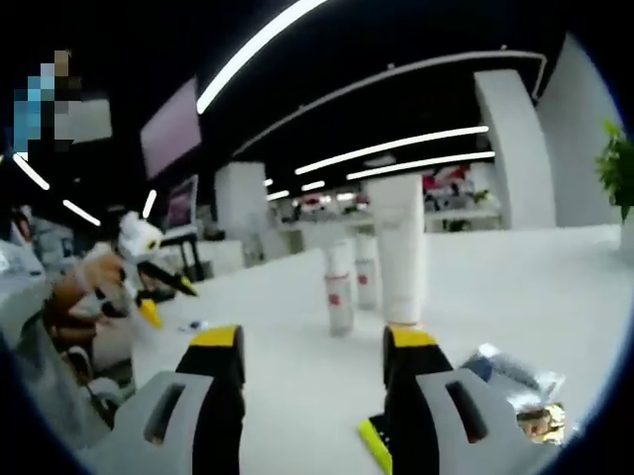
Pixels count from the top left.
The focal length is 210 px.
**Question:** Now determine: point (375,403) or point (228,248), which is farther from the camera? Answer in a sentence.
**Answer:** Point (228,248) is farther.

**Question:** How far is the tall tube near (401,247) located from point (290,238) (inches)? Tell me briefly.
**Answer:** Looks like 145.0 inches.

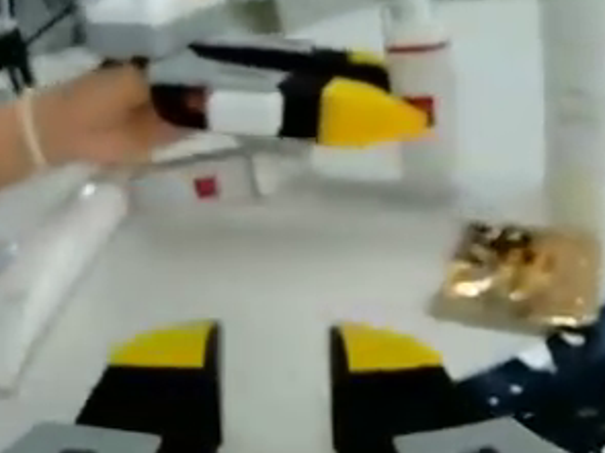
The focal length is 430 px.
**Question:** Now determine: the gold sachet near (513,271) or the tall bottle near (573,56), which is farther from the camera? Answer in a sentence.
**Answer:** The gold sachet is farther.

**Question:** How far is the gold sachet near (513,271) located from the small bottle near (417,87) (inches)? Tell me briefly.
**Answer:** Looks like 3.7 inches.

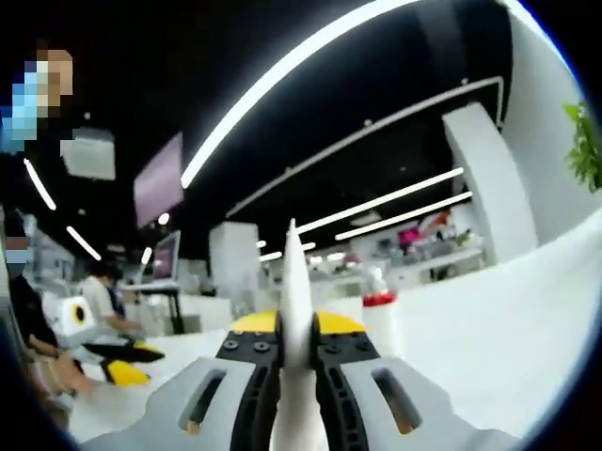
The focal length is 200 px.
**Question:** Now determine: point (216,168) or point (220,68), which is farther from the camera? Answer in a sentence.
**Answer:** Point (216,168) is farther.

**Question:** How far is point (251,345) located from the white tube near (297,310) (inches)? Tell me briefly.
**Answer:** Looks like 1.3 inches.

